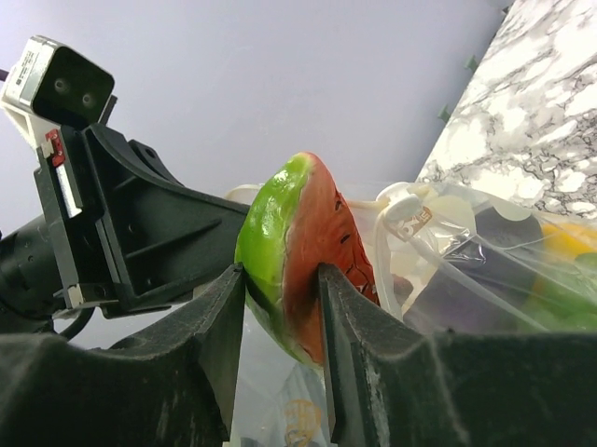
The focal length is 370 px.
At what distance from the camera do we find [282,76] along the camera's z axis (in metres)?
0.61

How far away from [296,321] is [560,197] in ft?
1.01

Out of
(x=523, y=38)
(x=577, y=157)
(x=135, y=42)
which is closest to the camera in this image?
(x=577, y=157)

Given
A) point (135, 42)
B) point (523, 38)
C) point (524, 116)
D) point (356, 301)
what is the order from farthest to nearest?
point (135, 42) → point (523, 38) → point (524, 116) → point (356, 301)

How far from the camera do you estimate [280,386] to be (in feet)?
2.29

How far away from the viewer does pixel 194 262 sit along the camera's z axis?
0.18 metres

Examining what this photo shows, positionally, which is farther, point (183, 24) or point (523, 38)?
point (183, 24)

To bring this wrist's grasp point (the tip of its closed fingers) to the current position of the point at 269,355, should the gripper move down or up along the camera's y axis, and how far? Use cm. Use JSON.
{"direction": "down", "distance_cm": 22.4}

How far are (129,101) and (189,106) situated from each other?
0.305 feet

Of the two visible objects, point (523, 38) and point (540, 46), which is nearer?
point (540, 46)

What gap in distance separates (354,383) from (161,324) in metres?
0.05

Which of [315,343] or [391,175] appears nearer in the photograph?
[315,343]

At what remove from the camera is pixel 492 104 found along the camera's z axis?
0.50m

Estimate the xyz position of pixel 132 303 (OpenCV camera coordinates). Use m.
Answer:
(-0.079, 0.036, 0.170)

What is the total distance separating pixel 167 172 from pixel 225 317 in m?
0.14

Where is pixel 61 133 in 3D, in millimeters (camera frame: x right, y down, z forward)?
(-122, -47, 183)

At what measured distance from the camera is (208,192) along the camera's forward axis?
0.61 m

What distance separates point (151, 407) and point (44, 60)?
0.699 feet

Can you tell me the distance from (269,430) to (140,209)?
23.65 inches

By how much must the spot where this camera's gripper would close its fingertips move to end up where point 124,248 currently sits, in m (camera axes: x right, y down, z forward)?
(-0.080, -0.009, 0.028)

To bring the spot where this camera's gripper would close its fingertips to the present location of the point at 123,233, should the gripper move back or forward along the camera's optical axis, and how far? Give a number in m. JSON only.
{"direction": "forward", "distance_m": 0.032}

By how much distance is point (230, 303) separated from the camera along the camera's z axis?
0.11 meters

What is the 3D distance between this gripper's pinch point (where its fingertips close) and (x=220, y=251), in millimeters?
44

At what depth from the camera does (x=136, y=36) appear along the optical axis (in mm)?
564

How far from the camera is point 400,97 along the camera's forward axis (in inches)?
25.41

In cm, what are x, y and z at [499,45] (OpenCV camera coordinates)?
(31.1, -28.5, 56.7)

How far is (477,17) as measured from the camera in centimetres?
65.0
